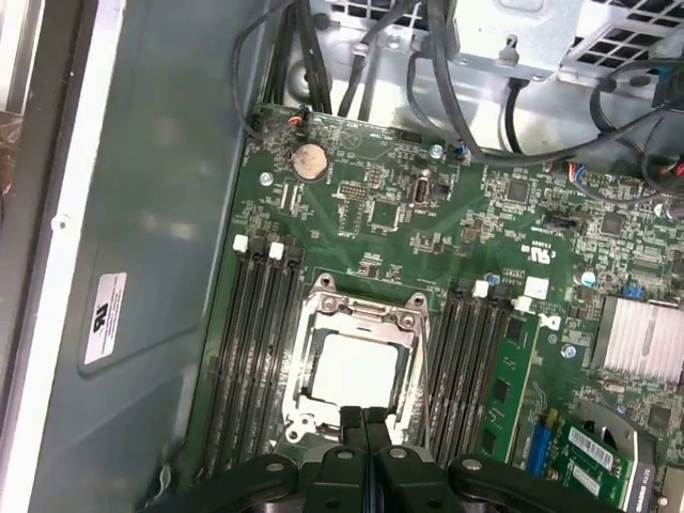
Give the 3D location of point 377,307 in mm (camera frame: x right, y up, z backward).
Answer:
(22, -26, -244)

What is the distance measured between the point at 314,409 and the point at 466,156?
6.74 inches

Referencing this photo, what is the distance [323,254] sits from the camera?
25.0cm

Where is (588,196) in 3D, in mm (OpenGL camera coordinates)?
(146, 38, -246)

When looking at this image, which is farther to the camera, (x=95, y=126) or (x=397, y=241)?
(x=397, y=241)

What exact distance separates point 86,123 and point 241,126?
14.7cm

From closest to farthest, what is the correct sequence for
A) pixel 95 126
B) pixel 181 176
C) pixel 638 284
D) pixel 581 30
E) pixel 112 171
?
pixel 95 126, pixel 112 171, pixel 181 176, pixel 581 30, pixel 638 284

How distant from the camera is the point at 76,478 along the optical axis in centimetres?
14.6

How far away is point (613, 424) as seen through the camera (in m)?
0.20

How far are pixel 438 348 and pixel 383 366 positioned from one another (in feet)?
0.11

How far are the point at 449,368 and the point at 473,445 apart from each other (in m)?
0.05

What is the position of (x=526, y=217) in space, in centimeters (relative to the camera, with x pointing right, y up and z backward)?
(10.9, 2.6, -24.7)

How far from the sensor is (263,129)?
24.8 centimetres

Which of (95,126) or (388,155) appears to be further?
(388,155)

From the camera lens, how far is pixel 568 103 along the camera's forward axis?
26.0 cm

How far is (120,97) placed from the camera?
4.87 inches

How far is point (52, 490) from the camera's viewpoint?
5.21 inches

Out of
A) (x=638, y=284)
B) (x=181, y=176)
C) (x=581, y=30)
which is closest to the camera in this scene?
(x=181, y=176)

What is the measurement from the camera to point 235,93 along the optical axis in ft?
0.70

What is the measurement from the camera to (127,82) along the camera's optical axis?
0.414ft

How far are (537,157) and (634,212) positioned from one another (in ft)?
0.23

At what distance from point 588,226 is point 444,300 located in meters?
0.10

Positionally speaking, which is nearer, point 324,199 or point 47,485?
point 47,485
